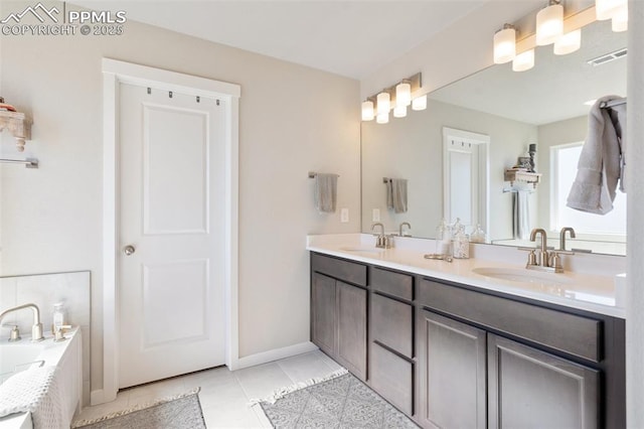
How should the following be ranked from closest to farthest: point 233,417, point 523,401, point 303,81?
point 523,401 < point 233,417 < point 303,81

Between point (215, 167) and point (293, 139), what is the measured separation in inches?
26.4

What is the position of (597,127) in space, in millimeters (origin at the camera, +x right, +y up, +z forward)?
(1160, 367, 1305)

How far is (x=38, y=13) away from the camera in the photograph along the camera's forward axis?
1777mm

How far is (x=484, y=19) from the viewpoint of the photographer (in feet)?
6.05

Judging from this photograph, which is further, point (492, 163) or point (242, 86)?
point (242, 86)

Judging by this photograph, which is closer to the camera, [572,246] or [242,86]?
[572,246]

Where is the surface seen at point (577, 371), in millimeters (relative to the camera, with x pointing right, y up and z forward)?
(840, -515, 1019)

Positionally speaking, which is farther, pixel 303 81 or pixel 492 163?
pixel 303 81

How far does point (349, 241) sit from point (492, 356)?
167cm

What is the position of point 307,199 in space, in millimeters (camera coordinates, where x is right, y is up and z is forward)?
(-124, 124, 2637)

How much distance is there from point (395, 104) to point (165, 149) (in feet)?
5.89

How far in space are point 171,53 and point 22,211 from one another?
1322 millimetres

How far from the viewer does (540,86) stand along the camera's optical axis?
1.67 metres

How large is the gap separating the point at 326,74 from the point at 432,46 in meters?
0.92

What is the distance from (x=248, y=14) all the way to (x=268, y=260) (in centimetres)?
171

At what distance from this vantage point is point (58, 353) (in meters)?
1.54

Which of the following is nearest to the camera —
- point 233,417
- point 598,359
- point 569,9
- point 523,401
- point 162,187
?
point 598,359

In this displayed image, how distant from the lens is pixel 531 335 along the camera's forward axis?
1140 mm

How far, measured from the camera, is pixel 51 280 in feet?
5.90

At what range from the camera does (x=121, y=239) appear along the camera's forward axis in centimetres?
203

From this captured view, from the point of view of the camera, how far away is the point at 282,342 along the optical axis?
253cm

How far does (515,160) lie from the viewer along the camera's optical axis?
70.7 inches
